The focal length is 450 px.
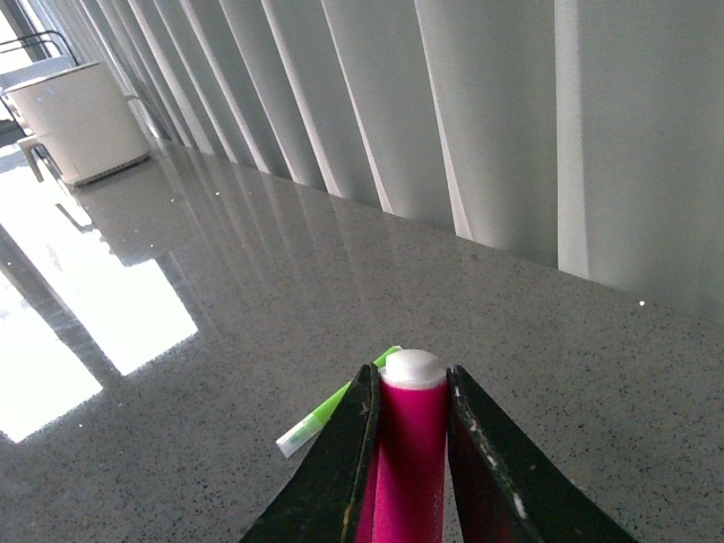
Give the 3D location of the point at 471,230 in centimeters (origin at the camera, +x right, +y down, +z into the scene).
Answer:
(13.1, -5.6, 54.2)

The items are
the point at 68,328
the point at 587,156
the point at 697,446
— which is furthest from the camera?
the point at 68,328

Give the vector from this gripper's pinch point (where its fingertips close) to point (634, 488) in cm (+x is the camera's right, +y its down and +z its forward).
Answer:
(15.8, 10.6, 17.1)

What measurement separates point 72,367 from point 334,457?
1.992 feet

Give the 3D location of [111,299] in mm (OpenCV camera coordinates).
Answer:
(-384, 34, 686)

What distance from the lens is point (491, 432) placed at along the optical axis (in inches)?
2.93

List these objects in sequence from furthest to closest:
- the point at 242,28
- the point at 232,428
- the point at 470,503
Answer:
the point at 242,28 > the point at 232,428 > the point at 470,503

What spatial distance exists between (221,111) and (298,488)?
112.1 cm

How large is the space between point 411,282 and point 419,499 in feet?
1.39

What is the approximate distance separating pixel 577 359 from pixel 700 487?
0.12 m

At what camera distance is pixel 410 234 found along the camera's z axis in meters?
0.60

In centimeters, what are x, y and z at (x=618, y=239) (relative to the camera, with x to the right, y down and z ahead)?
(22.7, -3.3, 39.6)

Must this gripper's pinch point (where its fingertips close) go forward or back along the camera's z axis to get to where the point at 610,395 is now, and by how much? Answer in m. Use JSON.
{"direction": "forward", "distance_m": 0.229}

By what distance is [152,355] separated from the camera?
1.733 ft

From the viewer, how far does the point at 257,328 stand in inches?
20.34

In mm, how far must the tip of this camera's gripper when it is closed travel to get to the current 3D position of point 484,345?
327

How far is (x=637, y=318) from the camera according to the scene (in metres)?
0.38

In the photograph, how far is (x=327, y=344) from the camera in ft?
1.51

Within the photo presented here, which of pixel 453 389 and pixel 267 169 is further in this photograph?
pixel 267 169

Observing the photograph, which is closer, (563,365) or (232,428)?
(563,365)

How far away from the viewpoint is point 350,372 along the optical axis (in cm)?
41.7

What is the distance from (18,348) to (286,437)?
511 mm

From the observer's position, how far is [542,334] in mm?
399

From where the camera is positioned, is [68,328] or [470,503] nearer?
[470,503]

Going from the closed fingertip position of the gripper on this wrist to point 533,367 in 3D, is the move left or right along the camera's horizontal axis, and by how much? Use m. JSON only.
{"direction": "right", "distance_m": 0.134}

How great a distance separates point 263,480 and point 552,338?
267 mm

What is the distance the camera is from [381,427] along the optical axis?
3.65 inches
